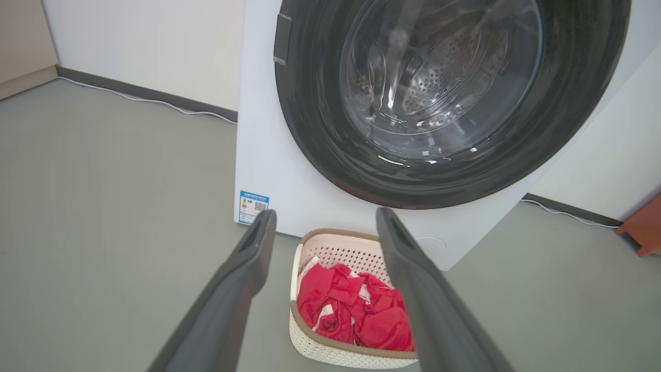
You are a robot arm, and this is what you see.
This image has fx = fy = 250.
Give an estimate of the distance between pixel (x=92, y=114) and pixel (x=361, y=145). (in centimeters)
96.9
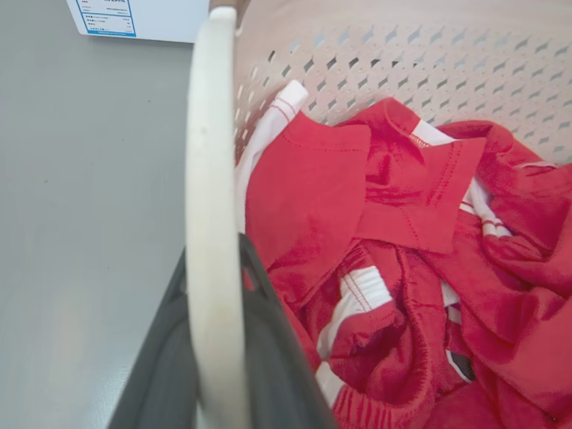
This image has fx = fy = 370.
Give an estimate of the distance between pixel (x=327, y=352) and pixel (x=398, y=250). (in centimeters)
7.0
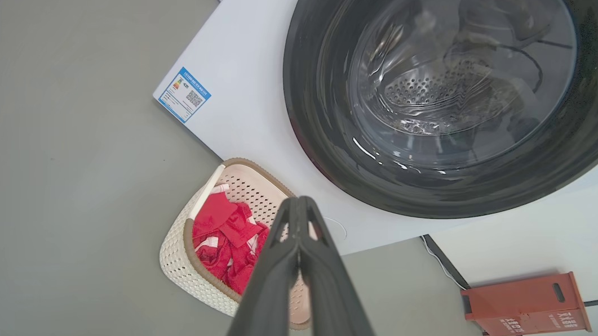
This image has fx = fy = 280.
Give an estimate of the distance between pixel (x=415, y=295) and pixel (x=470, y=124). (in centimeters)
89.9
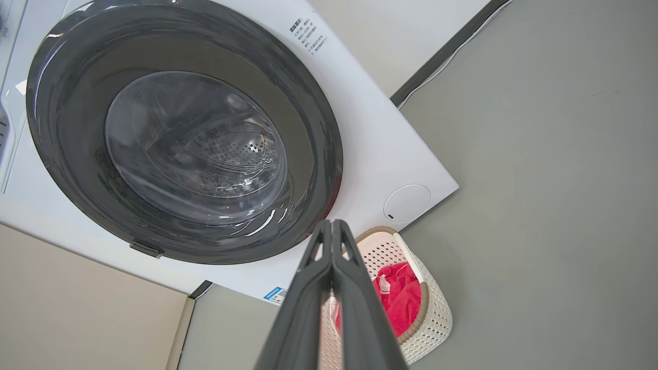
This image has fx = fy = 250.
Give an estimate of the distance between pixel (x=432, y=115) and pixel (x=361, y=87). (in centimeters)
46.3
